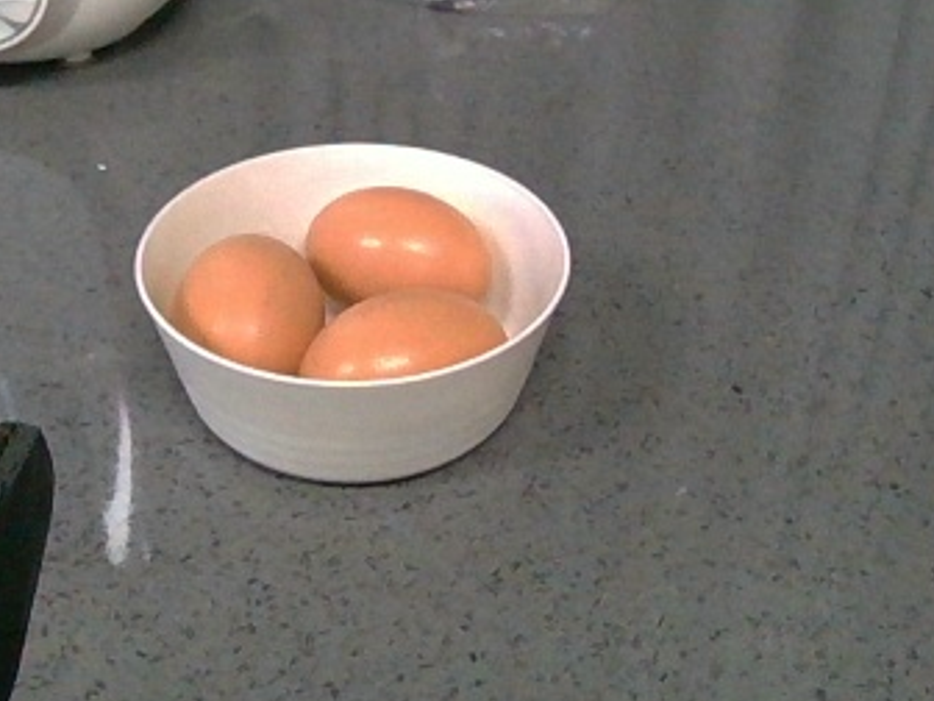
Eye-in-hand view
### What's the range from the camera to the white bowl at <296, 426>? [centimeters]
27.3 cm

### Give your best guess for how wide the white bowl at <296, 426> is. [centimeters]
10.8 cm

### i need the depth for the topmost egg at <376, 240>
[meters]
0.328 m

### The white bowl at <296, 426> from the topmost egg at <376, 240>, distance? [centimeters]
7.2 cm

